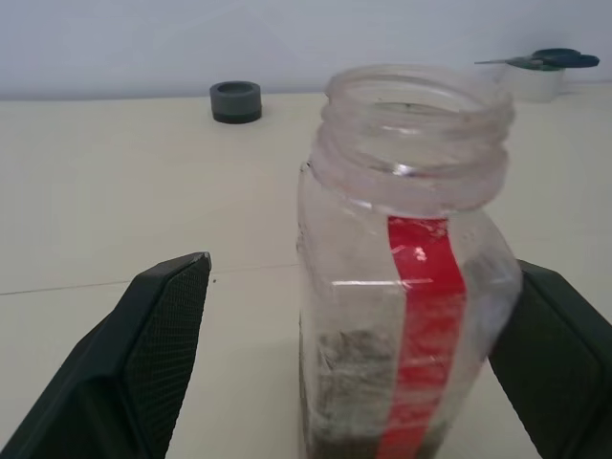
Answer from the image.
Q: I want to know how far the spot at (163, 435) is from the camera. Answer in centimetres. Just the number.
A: 6.9
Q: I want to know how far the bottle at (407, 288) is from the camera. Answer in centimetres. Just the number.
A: 7.4
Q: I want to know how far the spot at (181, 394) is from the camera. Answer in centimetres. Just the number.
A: 7.7
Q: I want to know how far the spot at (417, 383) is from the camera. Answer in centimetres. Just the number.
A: 8.8
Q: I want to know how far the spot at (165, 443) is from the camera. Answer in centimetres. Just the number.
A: 7.0
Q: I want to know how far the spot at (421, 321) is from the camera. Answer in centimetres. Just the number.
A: 7.6
